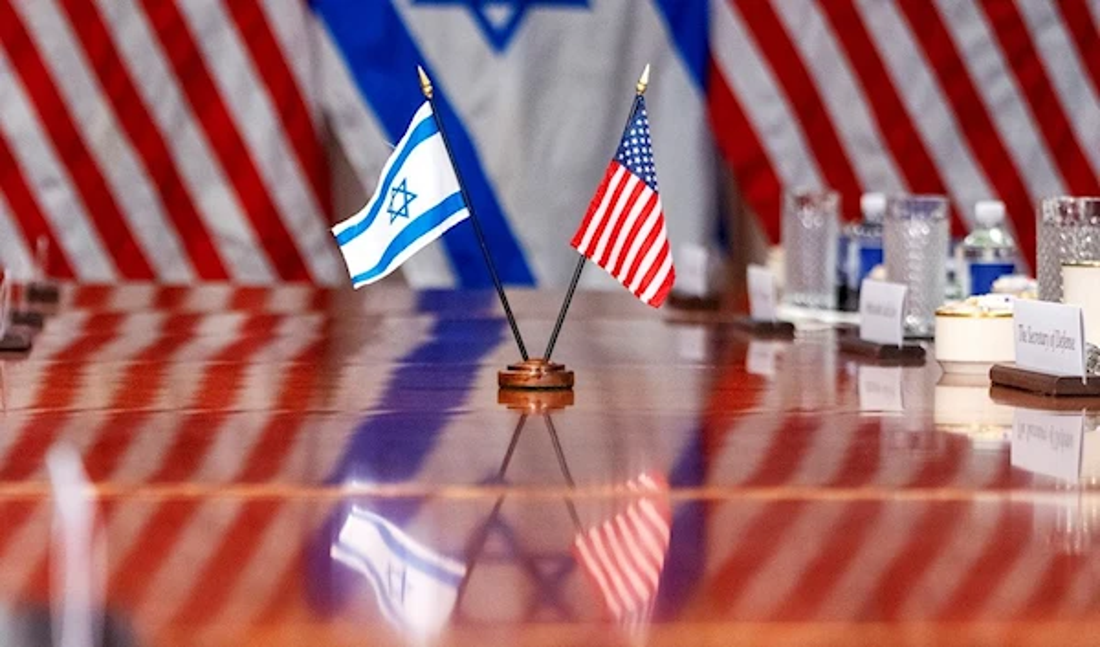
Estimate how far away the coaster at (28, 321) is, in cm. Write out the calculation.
Edges: (11, 315), (44, 321)
Real span ≈ 5.4 cm
Apparent span = √((44 - 11)² + (321 - 315)²) = 34 px
Focal length ≈ 3840 px
Distance = focal length · real span / apparent span = 3840 · 5.4 / 34 = 609.9 cm
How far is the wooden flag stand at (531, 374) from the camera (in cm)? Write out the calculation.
Edges: (497, 374), (574, 374)
Real span ≈ 9.0 cm
Apparent span = 574 - 497 = 77 px
Distance = focal length · real span / apparent span = 3840 · 9.0 / 77 = 448.8 cm
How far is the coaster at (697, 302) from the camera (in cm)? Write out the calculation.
Edges: (668, 300), (720, 303)
Real span ≈ 9.8 cm
Apparent span = √((720 - 668)² + (303 - 300)²) = 52 px
Distance = focal length · real span / apparent span = 3840 · 9.8 / 52 = 723.7 cm
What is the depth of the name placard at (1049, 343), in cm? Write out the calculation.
Edges: (1049, 301), (1049, 374)
Real span ≈ 8.3 cm
Apparent span = 374 - 301 = 73 px
Distance = focal length · real span / apparent span = 3840 · 8.3 / 73 = 436.6 cm
